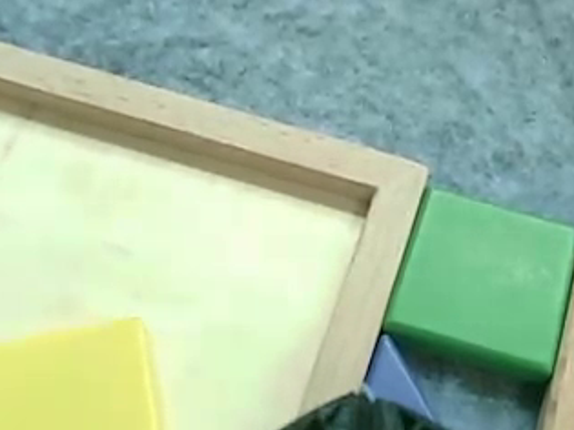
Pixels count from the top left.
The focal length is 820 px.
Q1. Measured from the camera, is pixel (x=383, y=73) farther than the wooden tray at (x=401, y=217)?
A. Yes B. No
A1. A

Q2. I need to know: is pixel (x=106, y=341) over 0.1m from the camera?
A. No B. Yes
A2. B

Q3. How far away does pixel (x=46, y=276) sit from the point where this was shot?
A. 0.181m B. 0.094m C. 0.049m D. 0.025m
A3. A

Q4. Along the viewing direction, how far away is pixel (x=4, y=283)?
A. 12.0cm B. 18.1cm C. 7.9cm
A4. B

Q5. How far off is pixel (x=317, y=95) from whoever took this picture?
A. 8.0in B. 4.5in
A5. A

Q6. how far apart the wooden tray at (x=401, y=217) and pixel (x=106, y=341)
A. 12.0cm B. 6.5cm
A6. B

